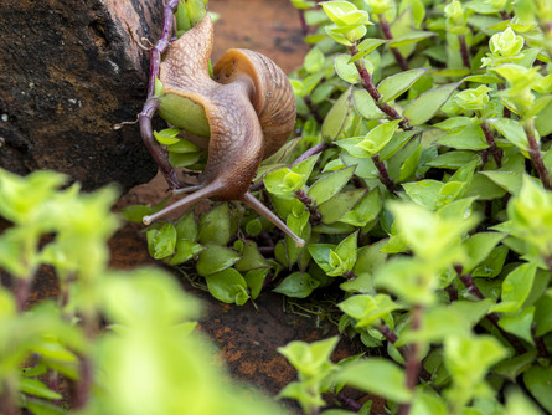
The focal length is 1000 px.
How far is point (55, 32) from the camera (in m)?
0.361
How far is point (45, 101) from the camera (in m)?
0.379
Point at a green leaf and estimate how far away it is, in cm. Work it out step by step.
Pixel: (376, 378)
Endpoints: (341, 368), (411, 392)
Size in pixels = √((411 - 341)² + (392 - 368)²) = 74 px
Actual size ≈ 1.7 cm
Distance = focal length × actual size / size in pixels = 1000 × 1.7 / 74 = 23.0 cm
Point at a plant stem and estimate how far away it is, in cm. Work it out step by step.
Pixel: (489, 316)
Endpoints: (454, 265), (521, 353)
Size in pixels = √((521 - 454)² + (353 - 265)²) = 111 px
Actual size ≈ 3.3 cm
Distance = focal length × actual size / size in pixels = 1000 × 3.3 / 111 = 29.7 cm
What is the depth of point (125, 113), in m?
0.388
